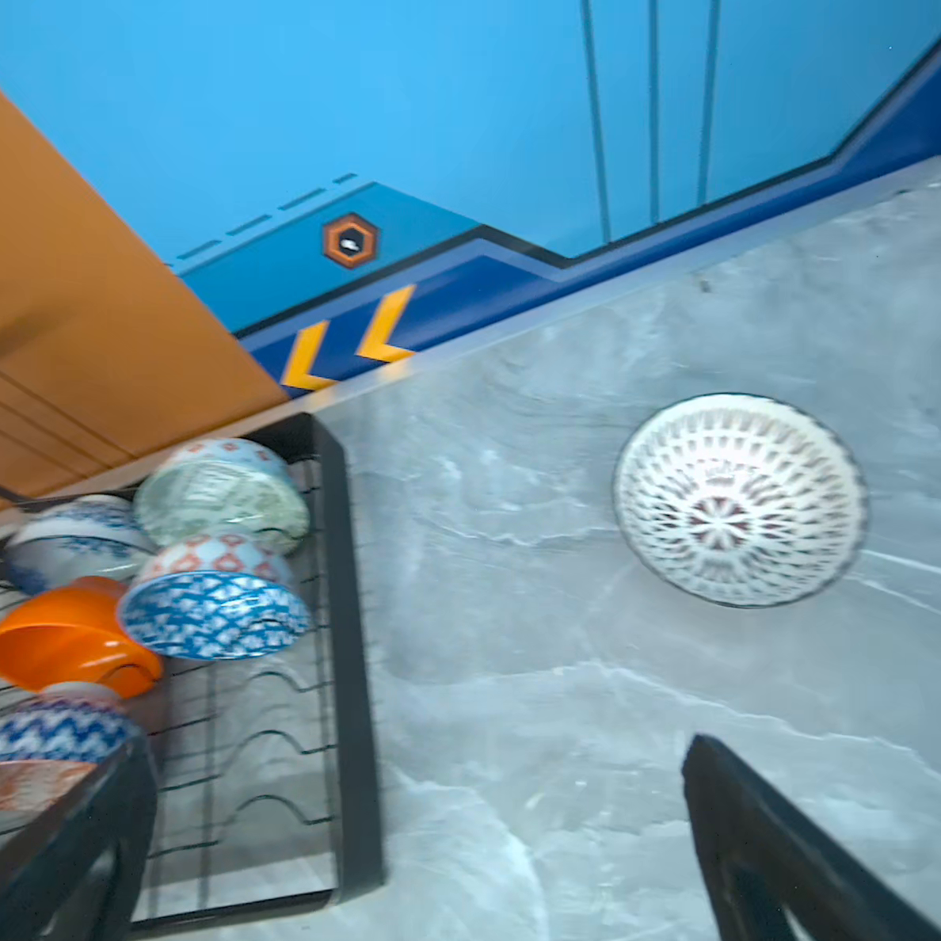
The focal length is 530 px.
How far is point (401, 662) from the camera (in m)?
0.36
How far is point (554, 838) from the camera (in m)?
0.29
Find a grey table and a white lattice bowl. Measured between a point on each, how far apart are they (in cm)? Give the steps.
Grey table: pixel (580, 780), depth ≈ 29.8 cm
White lattice bowl: pixel (741, 499), depth ≈ 31.6 cm
Offset across the image ≈ 17.7 cm
Depth offset = 31.6 - 29.8 = 1.8 cm
Distance = √(offset across the image² + depth offset²) = √(17.7² + 1.8²) = 17.8 cm
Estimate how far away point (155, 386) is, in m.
0.51
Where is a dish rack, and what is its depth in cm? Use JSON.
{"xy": [352, 657], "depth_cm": 33.1}
